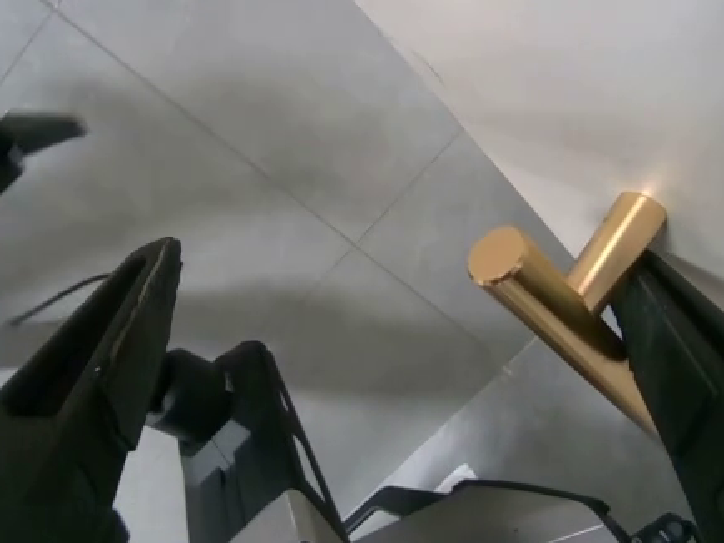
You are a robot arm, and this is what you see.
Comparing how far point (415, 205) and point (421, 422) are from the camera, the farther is point (421, 422).
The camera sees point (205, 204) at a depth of 23.2 inches.
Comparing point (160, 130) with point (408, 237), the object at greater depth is point (408, 237).
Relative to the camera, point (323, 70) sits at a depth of 21.2 inches.
